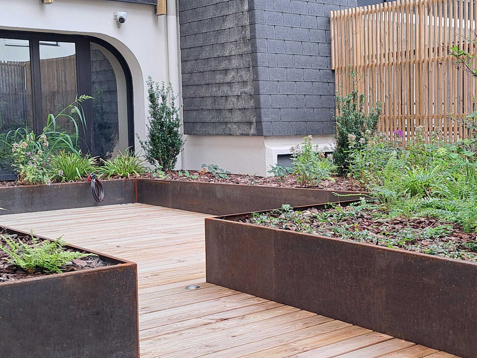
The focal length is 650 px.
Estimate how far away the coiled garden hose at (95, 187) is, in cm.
790.2
